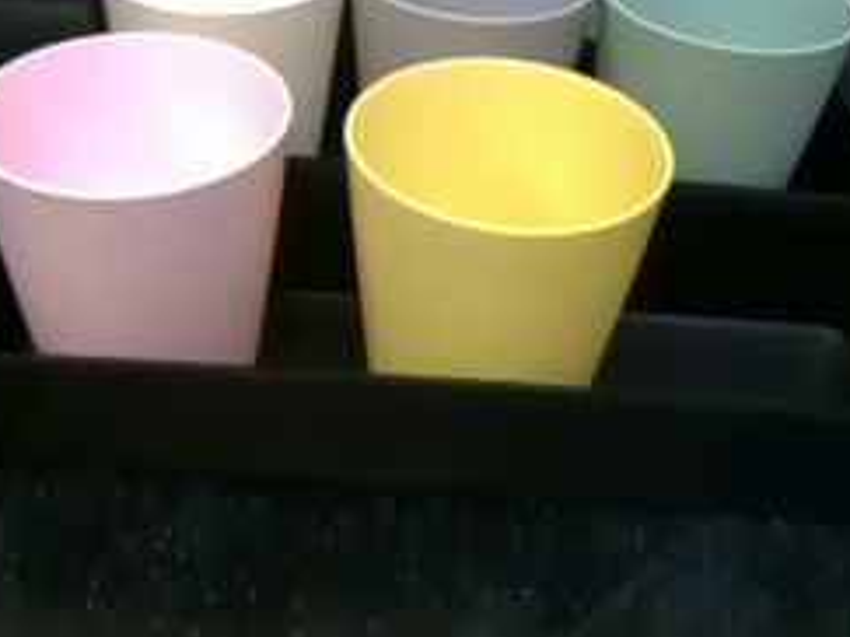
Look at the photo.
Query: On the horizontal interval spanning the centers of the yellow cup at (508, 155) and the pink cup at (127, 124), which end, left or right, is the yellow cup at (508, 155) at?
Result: Right.
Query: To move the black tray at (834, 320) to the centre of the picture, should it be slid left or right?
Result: Left.
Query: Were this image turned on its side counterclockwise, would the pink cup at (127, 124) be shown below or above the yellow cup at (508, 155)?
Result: Below.
